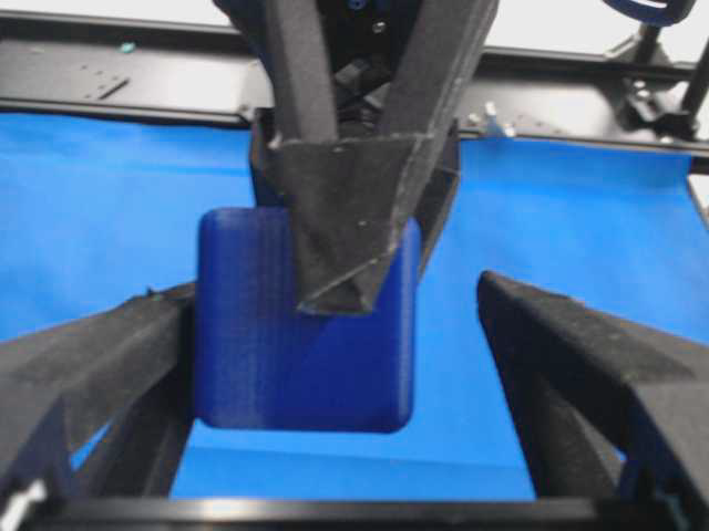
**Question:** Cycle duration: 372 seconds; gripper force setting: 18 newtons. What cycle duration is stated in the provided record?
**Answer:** The stated cycle duration is 372 seconds.

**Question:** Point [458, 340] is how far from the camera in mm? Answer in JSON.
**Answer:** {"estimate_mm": 481}

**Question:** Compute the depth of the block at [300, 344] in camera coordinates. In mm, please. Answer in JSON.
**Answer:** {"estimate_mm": 123}

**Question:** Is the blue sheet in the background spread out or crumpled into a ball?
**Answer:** Spread out

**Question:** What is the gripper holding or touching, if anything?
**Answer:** A dark blue block

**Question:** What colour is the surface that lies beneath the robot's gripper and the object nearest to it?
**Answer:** Bright blue

